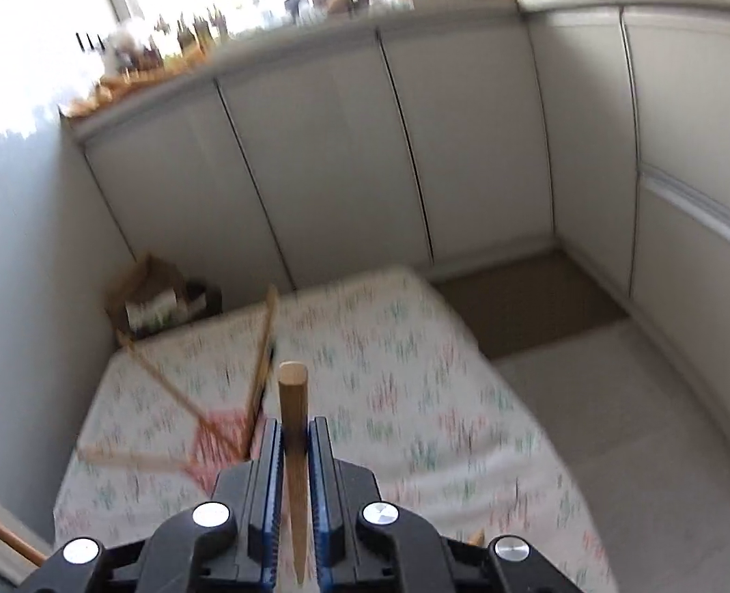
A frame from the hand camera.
which one closer to camera, pixel (254, 249) or pixel (190, 119)?
Answer: pixel (190, 119)
Tell me the distance between the camera and pixel (148, 378). (Unit: m)
Answer: roughly 0.626 m
Let me know the depth of pixel (439, 253). (Unit: m)
Answer: roughly 1.185 m
How long would a straight line from pixel (550, 434) to pixel (190, 119) be? (Unit: m)
Answer: roughly 1.053 m
Judging by depth only, is pixel (550, 434) nearer to the viewer than pixel (576, 218)?
Answer: yes
what is distance of pixel (527, 144) to the camera
(Unit: m)
Answer: roughly 1.045 m
